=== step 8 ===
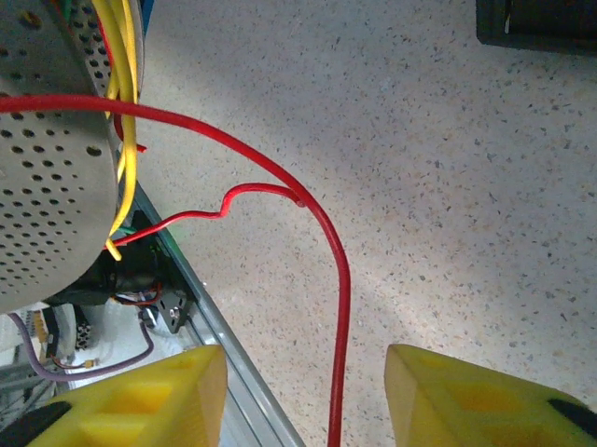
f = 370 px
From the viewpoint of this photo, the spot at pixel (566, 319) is 18.5 cm away.
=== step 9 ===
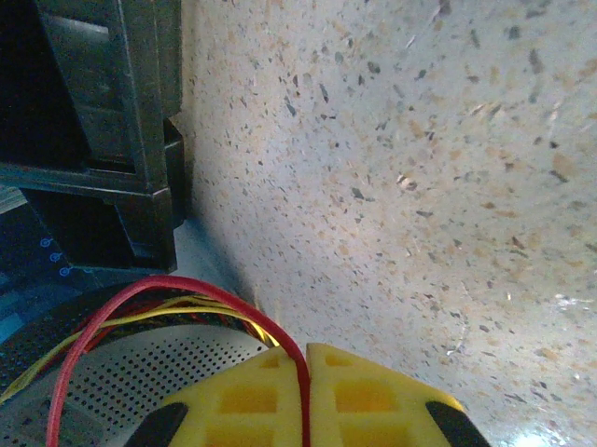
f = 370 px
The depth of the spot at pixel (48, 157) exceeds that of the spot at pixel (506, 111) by 7.5 cm.
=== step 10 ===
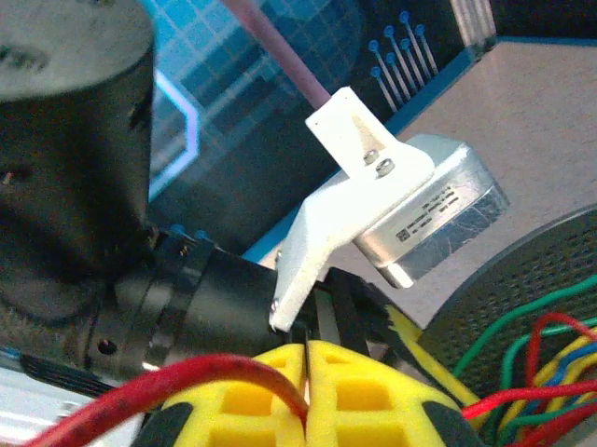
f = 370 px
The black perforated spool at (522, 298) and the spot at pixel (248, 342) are 10.6 cm apart.
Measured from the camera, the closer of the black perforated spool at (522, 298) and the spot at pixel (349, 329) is the spot at pixel (349, 329).
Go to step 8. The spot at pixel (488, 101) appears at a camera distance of 21.2 cm.
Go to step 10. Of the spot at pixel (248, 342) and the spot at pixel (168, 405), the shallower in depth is the spot at pixel (168, 405).
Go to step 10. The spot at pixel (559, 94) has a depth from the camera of 50.3 cm.
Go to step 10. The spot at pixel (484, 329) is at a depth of 14.5 cm.
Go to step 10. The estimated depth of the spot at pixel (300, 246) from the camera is 11.8 cm.
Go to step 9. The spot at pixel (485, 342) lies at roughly 9.4 cm from the camera.
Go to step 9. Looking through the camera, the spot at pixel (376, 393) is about 7.1 cm away.
